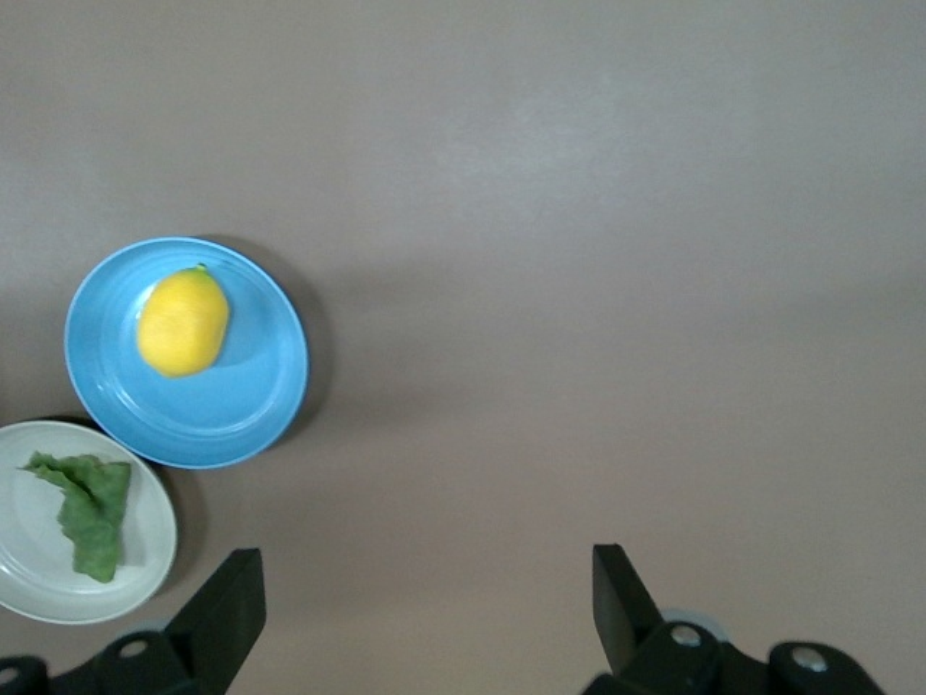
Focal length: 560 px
Which thirds line could the lemon at pixel (184, 312) reach without crossing the centre of the frame: right or left?

Left.

In a list sorted by increasing x-coordinate, would an object exactly at the image centre come after or before the blue plate at pixel (213, 419)?

After.

Pushing the lemon at pixel (184, 312) from its right side in the image, would it travel toward the edge or the middle of the photo?

The edge.

